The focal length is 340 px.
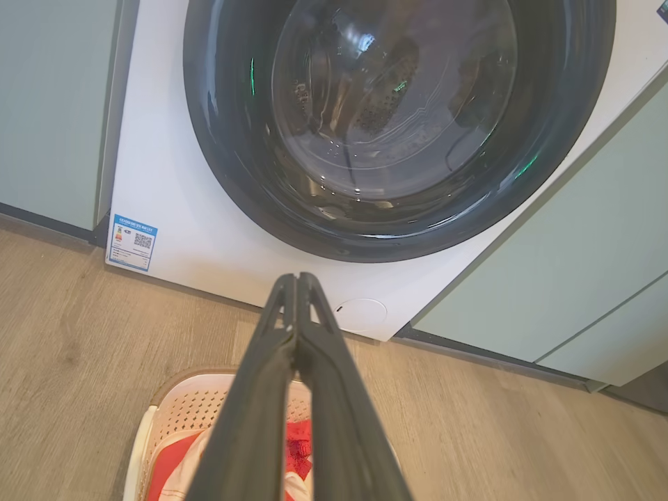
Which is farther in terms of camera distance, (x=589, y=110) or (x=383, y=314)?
(x=383, y=314)

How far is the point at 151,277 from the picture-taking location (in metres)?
0.626

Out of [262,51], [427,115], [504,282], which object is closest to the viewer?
[262,51]

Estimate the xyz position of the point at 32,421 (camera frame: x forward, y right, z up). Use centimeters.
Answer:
(39.0, -37.8, -21.6)

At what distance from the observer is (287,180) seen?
0.469 m

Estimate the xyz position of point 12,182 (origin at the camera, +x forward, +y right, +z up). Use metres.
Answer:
(0.458, -0.481, 0.101)

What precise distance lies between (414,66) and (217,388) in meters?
0.479

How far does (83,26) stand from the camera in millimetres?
342

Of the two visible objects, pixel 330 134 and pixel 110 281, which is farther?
pixel 110 281

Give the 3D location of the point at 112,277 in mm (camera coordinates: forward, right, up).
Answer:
(586, -401, -50)

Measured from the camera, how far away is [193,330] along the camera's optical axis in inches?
23.37

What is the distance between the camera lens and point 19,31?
336mm

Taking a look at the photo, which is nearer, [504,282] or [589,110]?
[589,110]

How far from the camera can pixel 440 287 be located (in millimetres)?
675

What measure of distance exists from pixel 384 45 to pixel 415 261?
0.348m

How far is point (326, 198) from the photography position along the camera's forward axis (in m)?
0.496

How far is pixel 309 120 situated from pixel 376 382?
21.41 inches

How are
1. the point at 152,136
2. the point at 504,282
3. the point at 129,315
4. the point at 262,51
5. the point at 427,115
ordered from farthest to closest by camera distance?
the point at 504,282
the point at 129,315
the point at 427,115
the point at 152,136
the point at 262,51

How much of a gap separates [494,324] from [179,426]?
67.5cm

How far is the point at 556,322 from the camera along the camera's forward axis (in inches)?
32.66

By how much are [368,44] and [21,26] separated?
1.310 feet

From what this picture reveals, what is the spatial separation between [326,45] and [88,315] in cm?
53.7

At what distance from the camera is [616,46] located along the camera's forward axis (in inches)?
16.41
